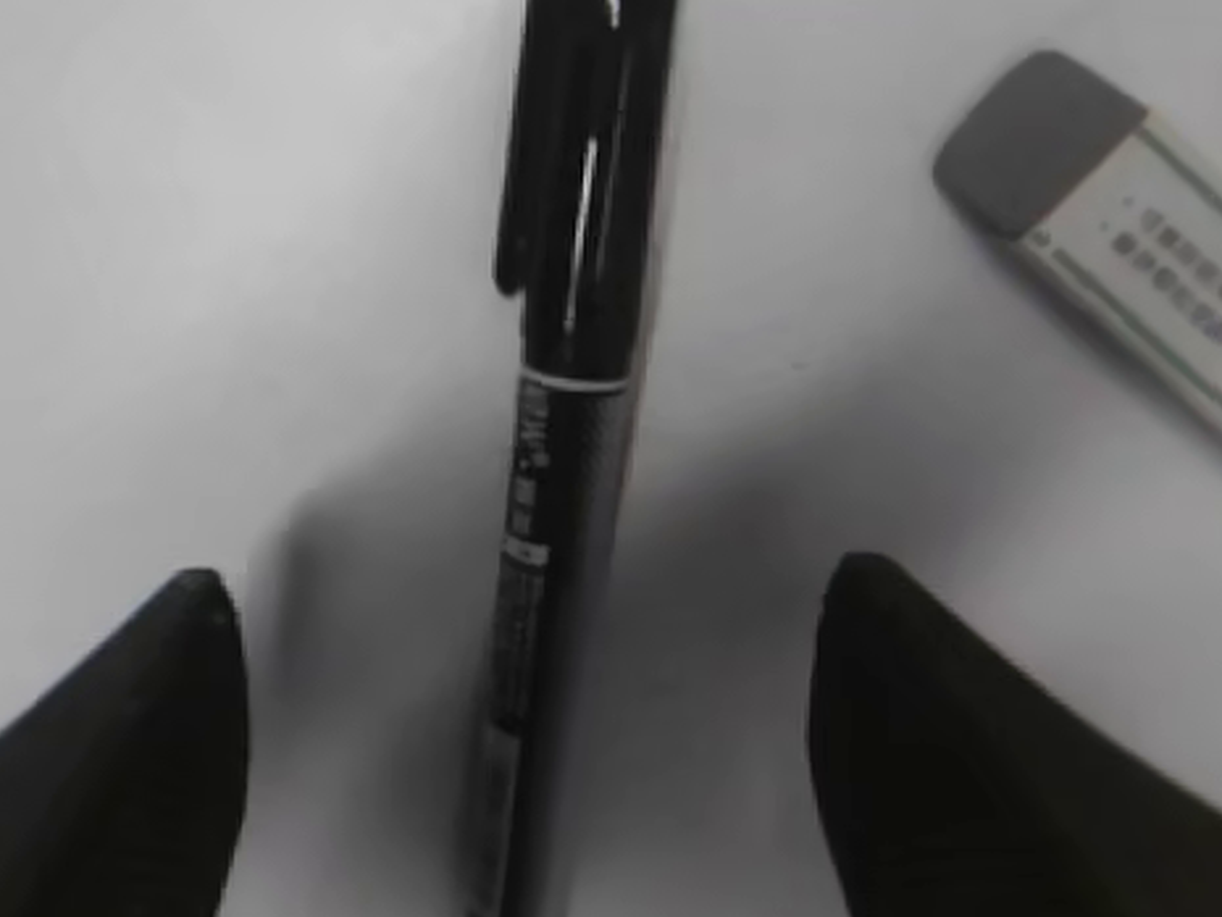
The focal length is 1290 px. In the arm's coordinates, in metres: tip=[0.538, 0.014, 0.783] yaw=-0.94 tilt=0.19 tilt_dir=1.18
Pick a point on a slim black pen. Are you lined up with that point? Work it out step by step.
Slim black pen: pixel (566, 421)
Where the gripper would land: (534, 669)
Gap right in the picture ~ 0.002 m
Gap up in the picture ~ 0.025 m
Picture right, in the arm's axes = (cos(yaw), sin(yaw)) = (cos(-0.94), sin(-0.94)) = (0.590, -0.808)
Picture up, in the arm's axes = (-sin(yaw), cos(yaw)) = (0.808, 0.590)
Move = gap right * picture right + gap up * picture up = 0.002 * (0.590, -0.808) + 0.025 * (0.808, 0.590) = (0.021, 0.013) m
Goal = tip + move = (0.538, 0.014) + (0.021, 0.013) = (0.559, 0.027) m
Length of the move = sqrt(0.021**2 + 0.013**2) = 0.025 m
Lined up (within 0.02 m)? 0.025 >= 0.02, so no
